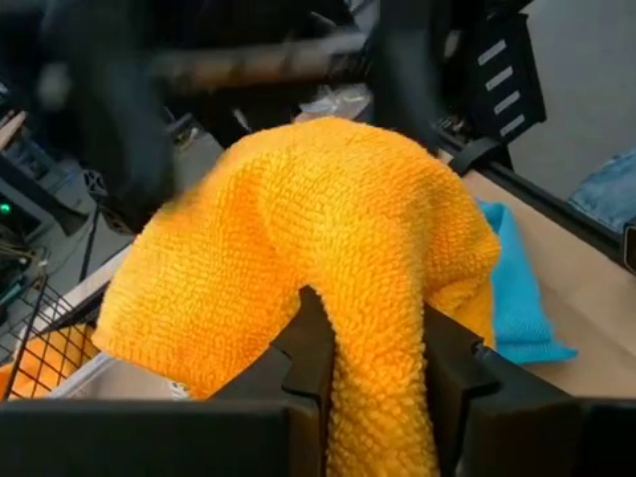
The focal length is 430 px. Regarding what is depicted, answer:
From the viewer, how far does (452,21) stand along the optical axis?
0.589ft

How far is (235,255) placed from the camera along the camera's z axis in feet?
0.365

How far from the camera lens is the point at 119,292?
4.77 inches

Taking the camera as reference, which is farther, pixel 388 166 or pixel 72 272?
pixel 72 272

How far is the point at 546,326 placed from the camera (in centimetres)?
27.7

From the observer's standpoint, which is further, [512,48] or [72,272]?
[72,272]

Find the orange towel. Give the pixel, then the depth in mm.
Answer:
[365,330], 80 mm

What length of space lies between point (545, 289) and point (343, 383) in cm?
29.0

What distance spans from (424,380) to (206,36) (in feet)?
0.506

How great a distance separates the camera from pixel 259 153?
11.3 centimetres

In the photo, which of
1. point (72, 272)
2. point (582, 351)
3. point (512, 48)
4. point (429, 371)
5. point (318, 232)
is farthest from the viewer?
point (72, 272)

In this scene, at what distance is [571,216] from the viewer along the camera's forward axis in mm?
344

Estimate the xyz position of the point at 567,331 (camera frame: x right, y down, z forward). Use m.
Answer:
(0.171, 0.064, 0.288)

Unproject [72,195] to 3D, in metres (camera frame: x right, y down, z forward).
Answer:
(-2.467, -0.432, 4.333)

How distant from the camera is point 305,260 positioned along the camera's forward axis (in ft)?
0.327

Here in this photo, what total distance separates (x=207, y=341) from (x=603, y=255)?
1.017 feet

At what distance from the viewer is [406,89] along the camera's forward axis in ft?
0.447

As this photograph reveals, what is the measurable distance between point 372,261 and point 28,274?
4499 mm
